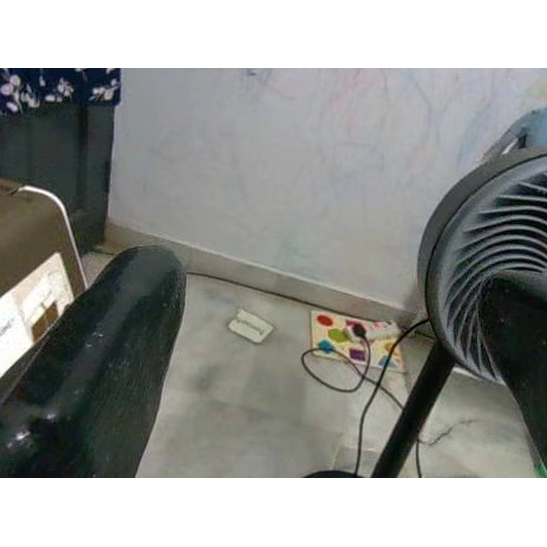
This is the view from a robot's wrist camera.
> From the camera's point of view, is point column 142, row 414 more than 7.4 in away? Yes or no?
No
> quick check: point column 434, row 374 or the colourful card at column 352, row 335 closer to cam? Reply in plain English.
Closer: point column 434, row 374
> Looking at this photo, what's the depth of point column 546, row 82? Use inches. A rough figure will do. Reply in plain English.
Close to 41 in.
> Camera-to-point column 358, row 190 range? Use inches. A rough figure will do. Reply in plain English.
48 in from the camera.
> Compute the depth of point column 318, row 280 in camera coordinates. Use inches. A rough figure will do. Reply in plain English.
That's 54 in.
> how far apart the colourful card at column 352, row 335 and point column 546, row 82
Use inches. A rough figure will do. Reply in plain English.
31 in or so.
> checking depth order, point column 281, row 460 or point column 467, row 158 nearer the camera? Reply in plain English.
Should be point column 281, row 460.
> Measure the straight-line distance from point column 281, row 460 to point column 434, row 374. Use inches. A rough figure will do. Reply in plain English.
Estimated: 18 in.
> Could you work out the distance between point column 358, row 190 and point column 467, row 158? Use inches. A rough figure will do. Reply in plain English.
Roughly 11 in.
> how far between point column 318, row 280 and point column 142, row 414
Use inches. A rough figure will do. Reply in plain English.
roughly 51 in
